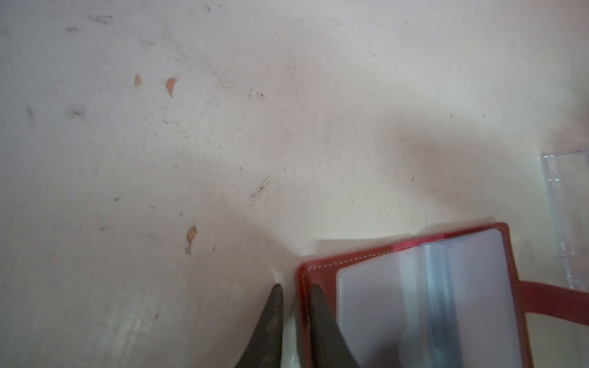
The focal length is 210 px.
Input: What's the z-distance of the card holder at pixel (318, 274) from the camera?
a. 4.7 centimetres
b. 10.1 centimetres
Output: b
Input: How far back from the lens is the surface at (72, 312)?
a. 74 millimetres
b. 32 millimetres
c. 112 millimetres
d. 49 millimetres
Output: a
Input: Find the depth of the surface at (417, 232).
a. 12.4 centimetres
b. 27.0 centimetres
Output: a
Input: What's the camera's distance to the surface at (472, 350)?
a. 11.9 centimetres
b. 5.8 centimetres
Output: a
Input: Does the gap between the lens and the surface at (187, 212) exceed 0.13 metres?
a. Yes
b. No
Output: b
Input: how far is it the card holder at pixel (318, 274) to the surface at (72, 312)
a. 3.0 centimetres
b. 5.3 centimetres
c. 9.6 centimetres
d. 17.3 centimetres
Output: c
